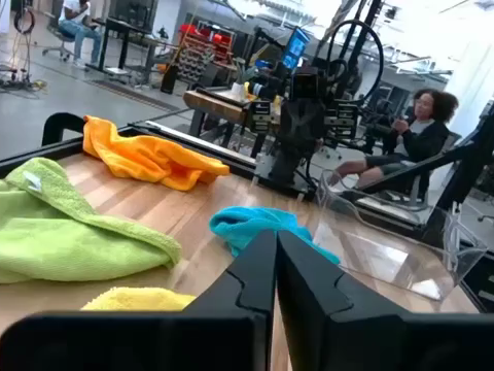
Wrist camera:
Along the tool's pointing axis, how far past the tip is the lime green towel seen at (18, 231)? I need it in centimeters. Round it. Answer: 20
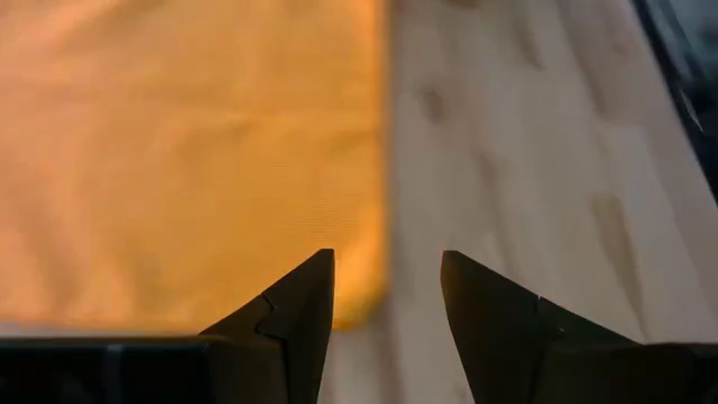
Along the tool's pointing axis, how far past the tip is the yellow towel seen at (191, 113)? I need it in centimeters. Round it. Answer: 16
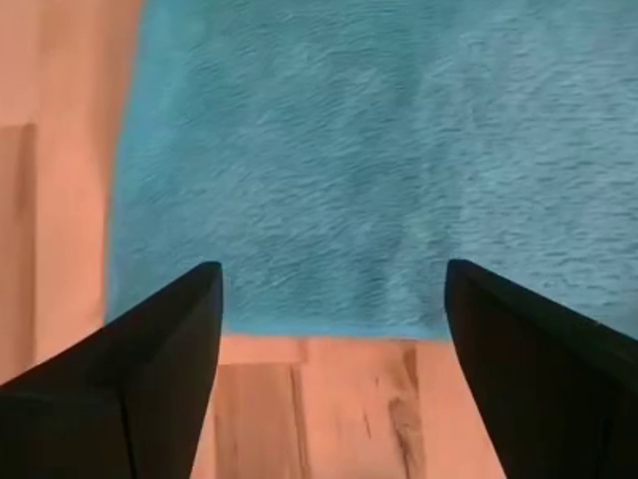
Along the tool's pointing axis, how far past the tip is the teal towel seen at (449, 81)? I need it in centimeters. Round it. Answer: 12
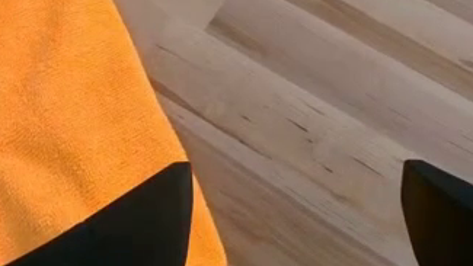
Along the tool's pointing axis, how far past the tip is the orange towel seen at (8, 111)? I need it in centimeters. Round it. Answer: 15
